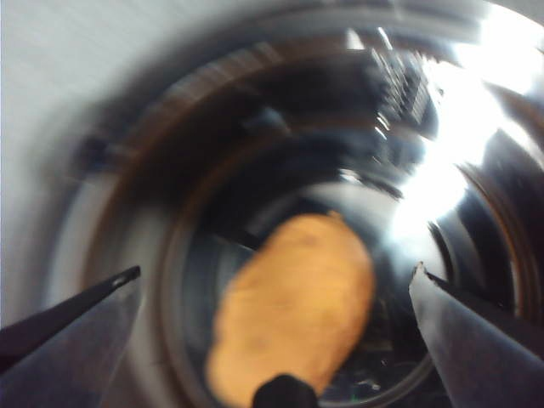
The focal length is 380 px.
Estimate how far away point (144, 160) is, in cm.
18.9
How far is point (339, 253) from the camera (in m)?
0.161
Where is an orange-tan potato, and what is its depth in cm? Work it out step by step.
Position in the image: (292, 307)
Opposite edges: (234, 277), (347, 355)
Size in pixels = √((347 − 234)² + (355 − 277)²) = 137 px
True size ≈ 5.7 cm
Depth = focal length × true size / size in pixels = 380 × 5.7 / 137 = 15.8 cm
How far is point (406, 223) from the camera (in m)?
0.220
